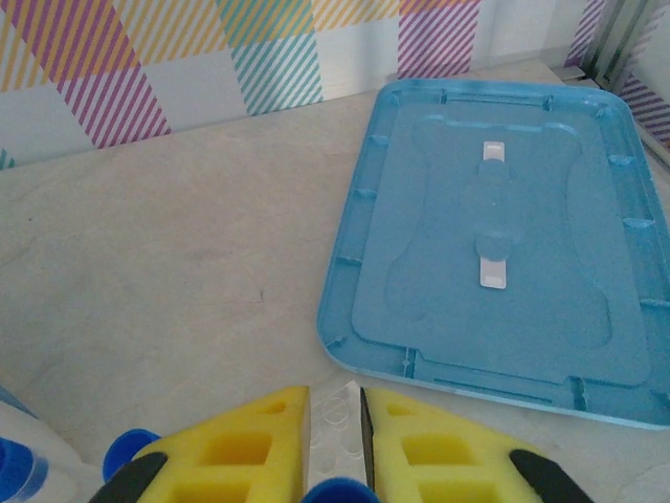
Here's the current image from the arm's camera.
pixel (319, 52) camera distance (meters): 0.427
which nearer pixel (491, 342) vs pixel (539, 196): pixel (491, 342)
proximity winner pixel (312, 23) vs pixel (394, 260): pixel (394, 260)
